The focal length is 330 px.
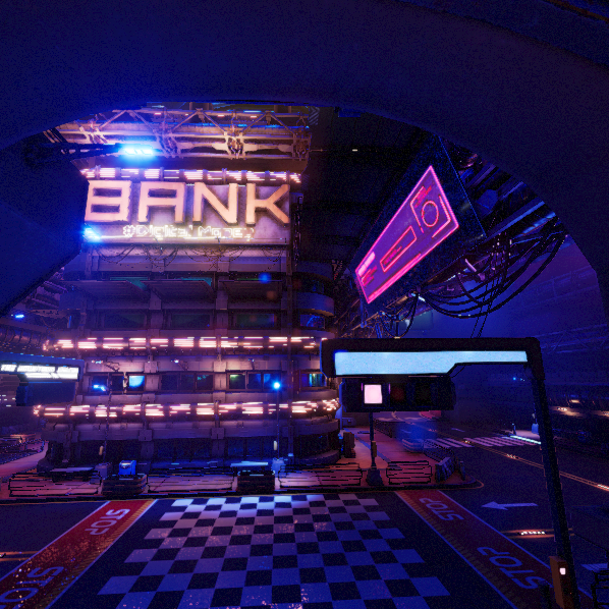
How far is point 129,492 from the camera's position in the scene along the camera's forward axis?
59.4 ft

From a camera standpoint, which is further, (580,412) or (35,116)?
(580,412)

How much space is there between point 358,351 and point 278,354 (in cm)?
1751

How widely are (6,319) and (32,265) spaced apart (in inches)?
1297

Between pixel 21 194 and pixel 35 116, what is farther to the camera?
pixel 21 194

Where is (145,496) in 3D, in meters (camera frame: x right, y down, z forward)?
(-9.06, 10.92, 18.05)

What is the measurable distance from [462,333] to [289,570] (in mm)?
44952

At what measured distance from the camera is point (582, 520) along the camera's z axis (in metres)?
5.88

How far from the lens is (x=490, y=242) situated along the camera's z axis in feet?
38.5

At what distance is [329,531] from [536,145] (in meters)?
15.4

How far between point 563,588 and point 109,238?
95.0 ft

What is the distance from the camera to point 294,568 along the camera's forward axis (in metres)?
11.2

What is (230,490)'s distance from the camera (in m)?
18.8

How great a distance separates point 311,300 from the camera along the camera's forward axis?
1022 inches

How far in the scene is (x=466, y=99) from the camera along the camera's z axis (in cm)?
598

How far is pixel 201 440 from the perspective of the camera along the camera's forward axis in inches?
915

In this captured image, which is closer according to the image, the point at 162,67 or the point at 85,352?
the point at 162,67

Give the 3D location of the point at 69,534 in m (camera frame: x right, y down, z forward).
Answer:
(-10.33, 10.11, 13.87)

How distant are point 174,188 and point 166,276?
6.77m

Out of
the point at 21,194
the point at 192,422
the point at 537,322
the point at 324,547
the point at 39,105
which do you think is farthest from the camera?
the point at 537,322

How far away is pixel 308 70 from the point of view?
20.1 feet

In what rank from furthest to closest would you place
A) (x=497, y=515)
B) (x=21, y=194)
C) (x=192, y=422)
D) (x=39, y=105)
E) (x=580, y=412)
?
(x=580, y=412), (x=192, y=422), (x=497, y=515), (x=21, y=194), (x=39, y=105)

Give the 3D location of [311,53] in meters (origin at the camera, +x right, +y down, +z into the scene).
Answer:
(0.11, -4.38, 5.81)
